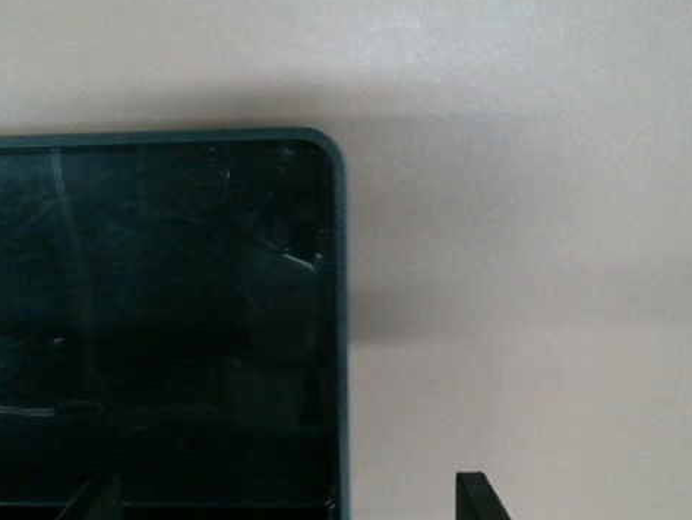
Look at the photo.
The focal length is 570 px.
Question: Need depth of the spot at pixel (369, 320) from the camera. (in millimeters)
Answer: 307 mm

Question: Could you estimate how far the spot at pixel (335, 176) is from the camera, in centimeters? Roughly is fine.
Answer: 20 cm

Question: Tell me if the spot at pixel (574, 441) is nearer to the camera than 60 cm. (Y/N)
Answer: Y

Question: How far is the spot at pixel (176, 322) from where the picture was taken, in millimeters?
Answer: 306 mm

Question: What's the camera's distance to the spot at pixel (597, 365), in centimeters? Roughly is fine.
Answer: 31 cm

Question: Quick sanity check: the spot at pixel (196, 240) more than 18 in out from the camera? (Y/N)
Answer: N

